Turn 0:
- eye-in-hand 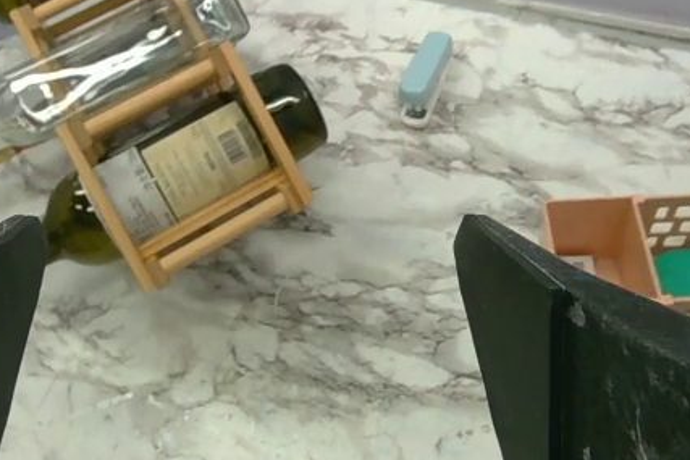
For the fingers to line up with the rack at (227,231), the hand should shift 28 mm to the left.
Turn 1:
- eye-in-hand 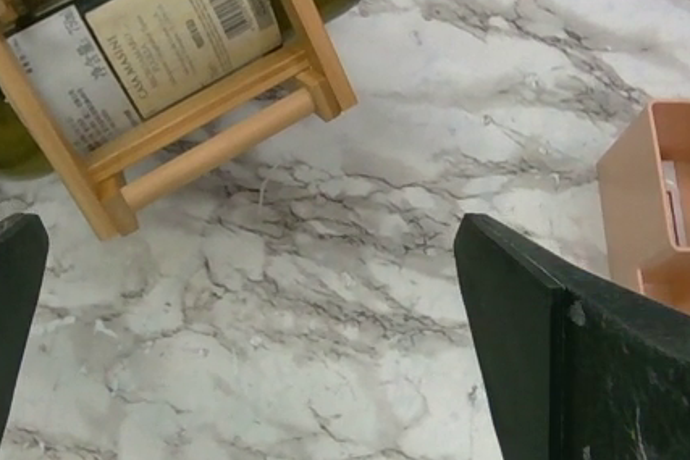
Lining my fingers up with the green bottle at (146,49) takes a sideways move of 53 mm to the left.
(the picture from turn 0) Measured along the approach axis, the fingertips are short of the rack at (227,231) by 177 mm.
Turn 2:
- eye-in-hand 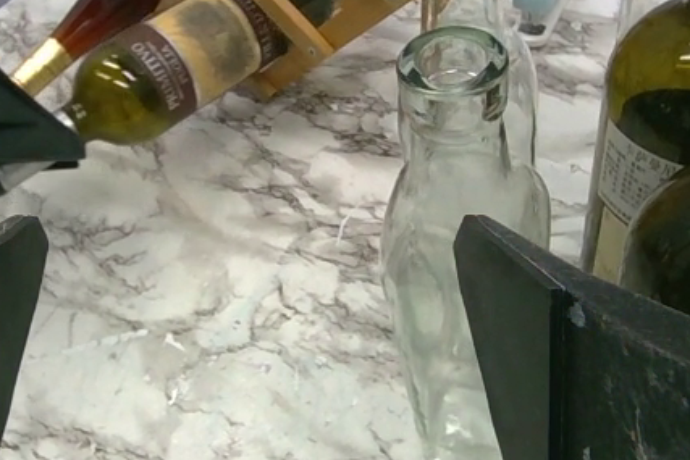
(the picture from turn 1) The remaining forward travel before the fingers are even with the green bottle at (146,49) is 153 mm.
